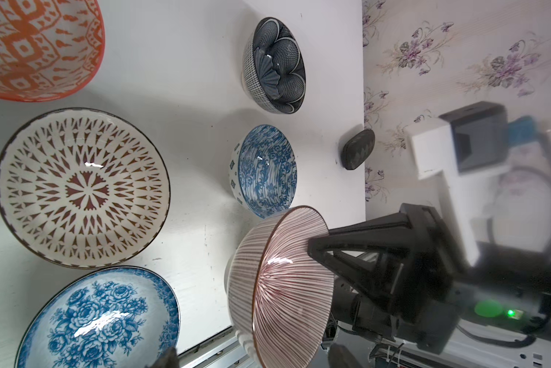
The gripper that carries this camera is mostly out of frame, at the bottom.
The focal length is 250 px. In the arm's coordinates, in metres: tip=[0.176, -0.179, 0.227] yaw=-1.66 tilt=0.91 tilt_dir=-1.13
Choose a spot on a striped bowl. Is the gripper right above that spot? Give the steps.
Striped bowl: at (283, 295)
Spot straight below the gripper: (111, 275)
Error right in the image ≈ 0.106 m
Error up in the image ≈ -0.021 m
Image right, in the arm's axes = (cos(yaw), sin(yaw)) = (cos(-1.66), sin(-1.66)) = (-0.089, -0.996)
Image up, in the arm's axes = (-sin(yaw), cos(yaw)) = (0.996, -0.089)
Move = error right × image right + error up × image up = 0.106 × (-0.089, -0.996) + (-0.021) × (0.996, -0.089) = (-0.030, -0.104) m
Goal = tip + move = (0.176, -0.179) + (-0.030, -0.104) = (0.146, -0.283) m
Distance to move = √((-0.030)² + (-0.104)²) = 0.108 m
Lined up (within 0.02 m)? 0.108 ≥ 0.02, so no
